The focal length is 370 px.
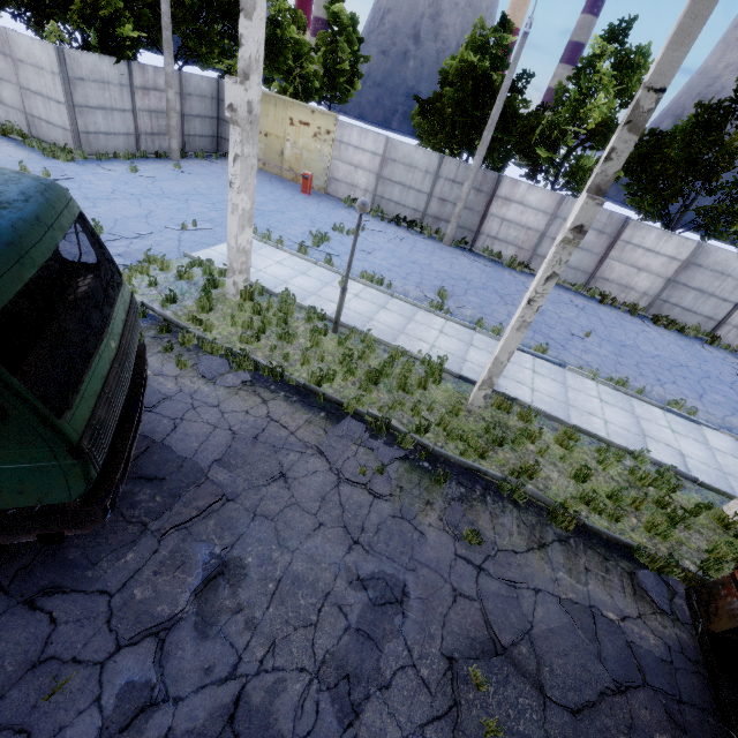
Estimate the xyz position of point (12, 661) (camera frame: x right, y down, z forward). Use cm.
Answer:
(-359, 294, 372)

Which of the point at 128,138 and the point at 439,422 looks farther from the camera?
the point at 128,138

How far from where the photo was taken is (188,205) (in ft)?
48.2

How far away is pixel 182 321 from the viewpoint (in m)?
8.77

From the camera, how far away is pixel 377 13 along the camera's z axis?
6981cm

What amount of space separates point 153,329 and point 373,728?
8.05m

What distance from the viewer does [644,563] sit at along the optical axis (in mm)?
6566

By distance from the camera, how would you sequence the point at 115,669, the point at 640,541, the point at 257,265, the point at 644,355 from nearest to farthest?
the point at 115,669 < the point at 640,541 < the point at 257,265 < the point at 644,355

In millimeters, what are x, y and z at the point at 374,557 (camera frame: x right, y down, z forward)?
(77, 2786, 5453)

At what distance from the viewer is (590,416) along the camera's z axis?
32.4 feet

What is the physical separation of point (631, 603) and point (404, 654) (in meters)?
3.98

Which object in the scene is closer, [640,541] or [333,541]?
[333,541]

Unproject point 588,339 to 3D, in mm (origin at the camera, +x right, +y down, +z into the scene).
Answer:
(8372, -1121, 14062)

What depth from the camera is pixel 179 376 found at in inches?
289

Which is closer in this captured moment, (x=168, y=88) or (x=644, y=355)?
(x=644, y=355)

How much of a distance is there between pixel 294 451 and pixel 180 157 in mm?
20315

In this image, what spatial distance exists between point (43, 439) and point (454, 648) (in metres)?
5.18

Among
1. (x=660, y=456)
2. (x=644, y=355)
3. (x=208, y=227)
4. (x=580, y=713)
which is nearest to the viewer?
(x=580, y=713)

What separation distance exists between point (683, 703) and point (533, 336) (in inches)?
394

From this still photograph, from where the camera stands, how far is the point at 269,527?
17.8 feet

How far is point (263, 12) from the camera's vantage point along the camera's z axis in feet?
22.8

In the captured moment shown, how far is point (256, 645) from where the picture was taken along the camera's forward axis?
169 inches

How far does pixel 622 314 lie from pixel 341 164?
16.3m
